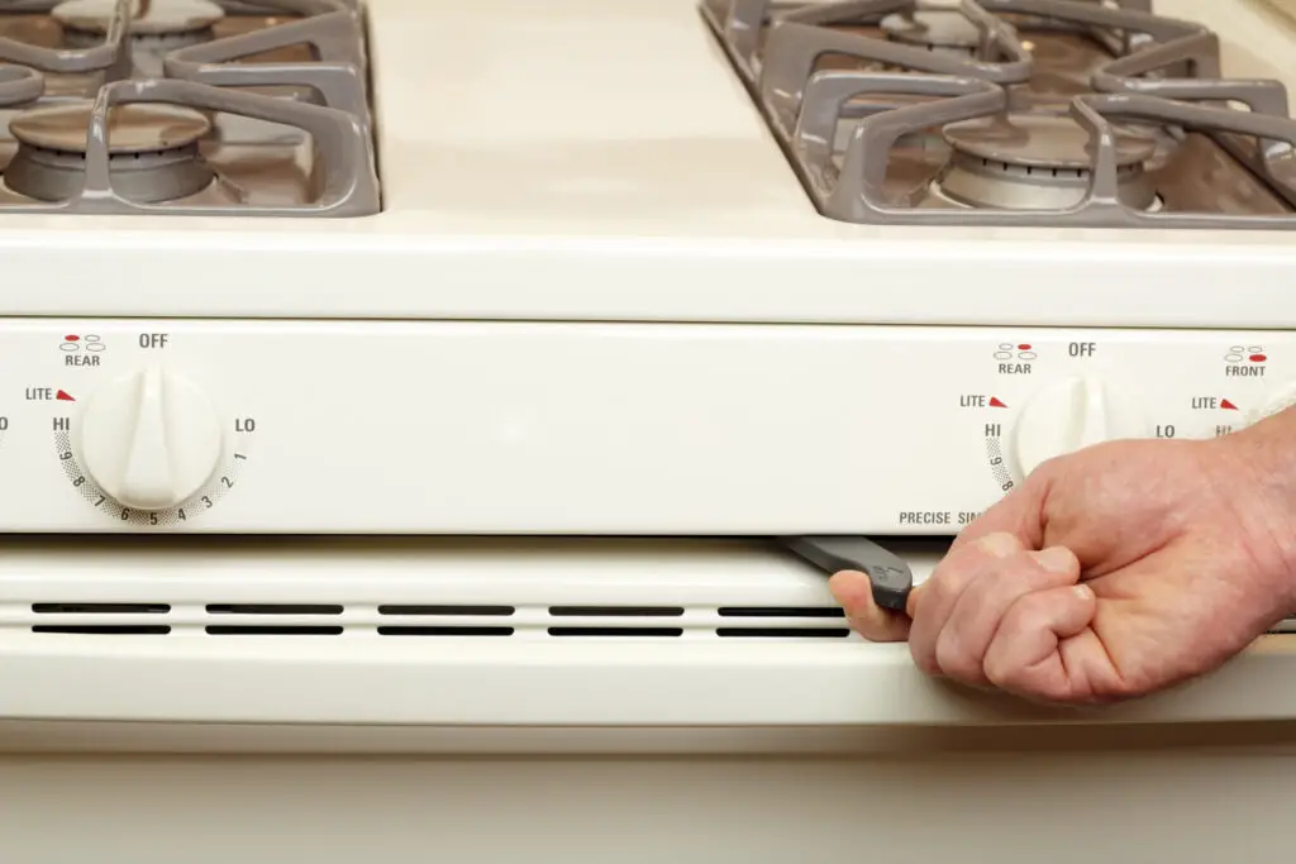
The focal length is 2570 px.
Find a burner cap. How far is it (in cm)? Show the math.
Position in the image: (1037, 163)
Edge pixels: (952, 161), (1146, 171)
Apparent span = sqrt((1146 - 952)^2 + (171 - 161)^2) = 194 px
Actual span: about 7.1 cm
Depth = focal length * actual span / apparent span = 2570 * 7.1 / 194 = 94.1 cm
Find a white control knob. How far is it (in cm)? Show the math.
Position in the image: (149, 439)
Edge pixels: (75, 443), (222, 437)
Apparent span = sqrt((222 - 75)^2 + (443 - 437)^2) = 147 px
Actual span: about 4.7 cm
Depth = focal length * actual span / apparent span = 2570 * 4.7 / 147 = 82.2 cm
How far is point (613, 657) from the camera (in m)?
0.845
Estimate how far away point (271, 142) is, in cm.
100.7
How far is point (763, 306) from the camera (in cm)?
83.7
